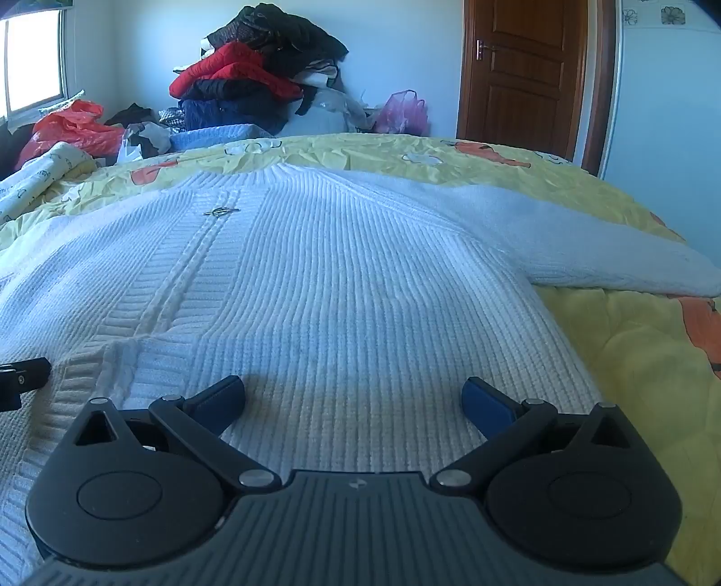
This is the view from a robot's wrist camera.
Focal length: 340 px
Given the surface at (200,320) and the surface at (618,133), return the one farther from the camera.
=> surface at (618,133)
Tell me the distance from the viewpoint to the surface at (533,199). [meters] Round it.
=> 0.32
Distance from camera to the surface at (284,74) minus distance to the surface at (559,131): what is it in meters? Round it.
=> -0.40
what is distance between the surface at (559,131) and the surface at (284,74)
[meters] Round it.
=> 1.84
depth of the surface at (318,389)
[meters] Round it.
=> 0.14
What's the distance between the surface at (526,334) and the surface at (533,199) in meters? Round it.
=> 0.23
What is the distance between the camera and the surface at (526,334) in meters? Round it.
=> 0.16
